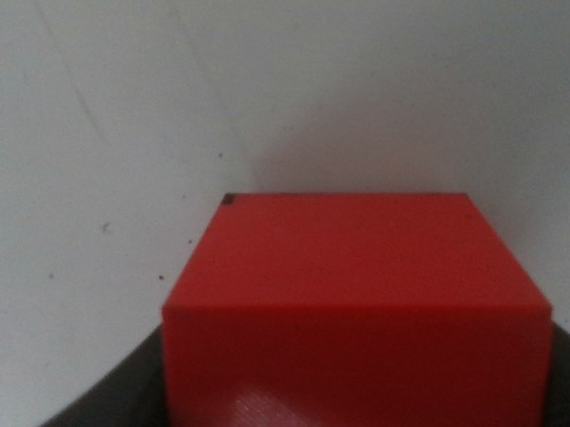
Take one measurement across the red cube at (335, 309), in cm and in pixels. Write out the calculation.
Actual size ≈ 5.6 cm
Edges: (163, 310), (550, 309)
Size in the image = √((550 − 163)² + (310 − 309)²) = 387 px
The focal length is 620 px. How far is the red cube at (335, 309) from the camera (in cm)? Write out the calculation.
Distance from the camera = focal length × actual size ÷ size in the image = 620 × 5.6 ÷ 387 = 9.0 cm
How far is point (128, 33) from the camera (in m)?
0.126
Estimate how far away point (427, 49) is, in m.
0.129
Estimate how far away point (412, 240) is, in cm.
11.4
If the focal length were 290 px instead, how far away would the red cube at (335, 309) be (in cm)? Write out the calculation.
Distance from the camera = focal length × actual size ÷ size in the image = 290 × 5.6 ÷ 387 = 4.2 cm
